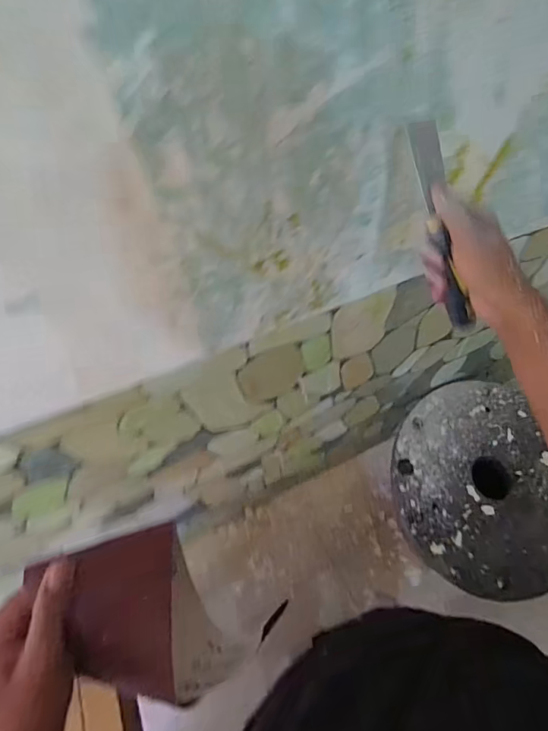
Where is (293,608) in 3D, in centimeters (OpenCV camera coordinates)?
(7.2, 62.1, 143.0)

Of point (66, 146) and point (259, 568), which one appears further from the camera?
point (259, 568)

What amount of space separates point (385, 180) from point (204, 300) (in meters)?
0.250

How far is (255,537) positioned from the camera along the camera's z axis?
1.483 metres

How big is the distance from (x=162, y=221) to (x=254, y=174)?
0.093 meters

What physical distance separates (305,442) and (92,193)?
3.197 feet

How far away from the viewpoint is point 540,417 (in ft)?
1.264

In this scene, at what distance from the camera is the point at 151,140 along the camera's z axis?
34.3cm

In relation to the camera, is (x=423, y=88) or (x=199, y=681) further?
(x=199, y=681)

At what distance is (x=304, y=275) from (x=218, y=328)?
13.3cm

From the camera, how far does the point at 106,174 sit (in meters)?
0.358

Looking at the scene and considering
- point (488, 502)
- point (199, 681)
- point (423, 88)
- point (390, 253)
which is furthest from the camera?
point (488, 502)

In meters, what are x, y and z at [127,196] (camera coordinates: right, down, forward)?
(-0.116, -0.139, 0.378)

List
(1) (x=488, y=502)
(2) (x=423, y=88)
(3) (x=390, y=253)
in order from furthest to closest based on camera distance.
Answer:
(1) (x=488, y=502) → (3) (x=390, y=253) → (2) (x=423, y=88)

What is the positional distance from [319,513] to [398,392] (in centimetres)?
51.6

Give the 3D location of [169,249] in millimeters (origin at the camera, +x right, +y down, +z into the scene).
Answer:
(-99, -117, 459)

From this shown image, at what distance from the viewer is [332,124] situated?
1.254ft

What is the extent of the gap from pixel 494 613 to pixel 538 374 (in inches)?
45.21

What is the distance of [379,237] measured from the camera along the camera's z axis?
0.562m

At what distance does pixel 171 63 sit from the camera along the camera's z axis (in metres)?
0.295

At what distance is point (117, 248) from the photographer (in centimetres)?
43.1

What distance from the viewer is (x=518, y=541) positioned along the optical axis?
3.673 ft

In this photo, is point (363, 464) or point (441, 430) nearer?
point (441, 430)
